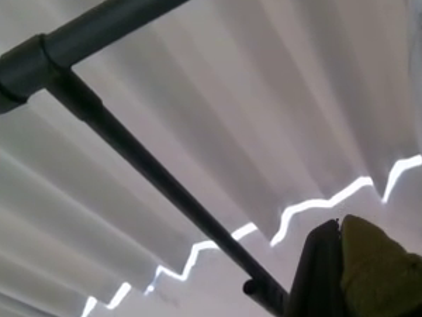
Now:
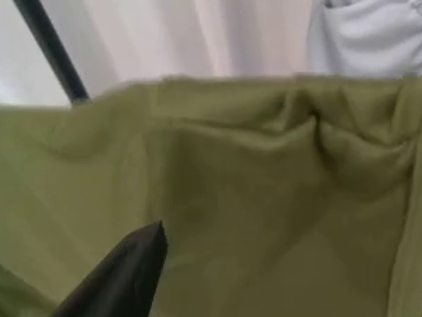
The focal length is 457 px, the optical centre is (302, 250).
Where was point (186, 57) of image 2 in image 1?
[283, 90]
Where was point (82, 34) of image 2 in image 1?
[185, 100]
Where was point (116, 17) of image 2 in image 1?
[210, 75]
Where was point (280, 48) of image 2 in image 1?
[376, 51]
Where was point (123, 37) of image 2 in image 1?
[221, 91]
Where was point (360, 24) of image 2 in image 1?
out of view
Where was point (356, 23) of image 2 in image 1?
out of view
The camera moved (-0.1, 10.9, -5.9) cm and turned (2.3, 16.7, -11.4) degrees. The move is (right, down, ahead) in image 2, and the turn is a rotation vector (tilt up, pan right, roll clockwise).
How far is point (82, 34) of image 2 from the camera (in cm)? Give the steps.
Match in image 1: (185, 100)
Lens distortion: too large to triangulate
Estimated depth ~ 109.6 cm
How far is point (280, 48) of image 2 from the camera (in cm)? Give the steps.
Match in image 1: (376, 51)
Lens distortion: small
Corrected for the turn = (376, 51) rotated by (-2.3, -16.7, 11.4) degrees = (278, 80)
Disparity in y = 80 - 48 = 32 px
Pixels from centre = 80 - 250 = -170 px
Depth = (focal length * move down - pixels from centre * move ahead) / disparity = (457 * 10.9 - (-170) * (-5.9)) / 32 = (4981.3 - 1003) / 32 = 3978.3 / 32 = 124.3 cm
